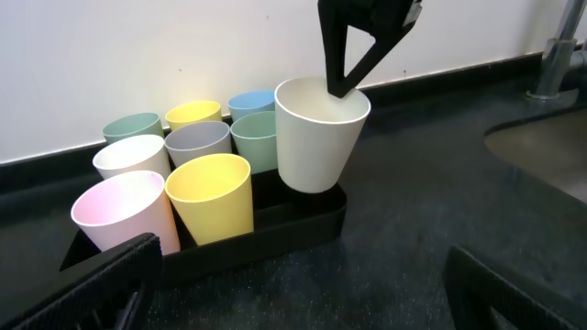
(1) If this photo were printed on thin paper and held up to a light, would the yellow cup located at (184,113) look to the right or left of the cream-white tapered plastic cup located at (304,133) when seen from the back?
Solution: right
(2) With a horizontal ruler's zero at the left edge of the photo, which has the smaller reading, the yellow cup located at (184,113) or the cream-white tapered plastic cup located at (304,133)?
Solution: the yellow cup
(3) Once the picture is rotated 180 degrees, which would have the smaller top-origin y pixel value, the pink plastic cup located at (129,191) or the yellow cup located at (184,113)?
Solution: the pink plastic cup
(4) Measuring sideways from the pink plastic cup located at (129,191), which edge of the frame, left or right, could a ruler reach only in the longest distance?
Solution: right
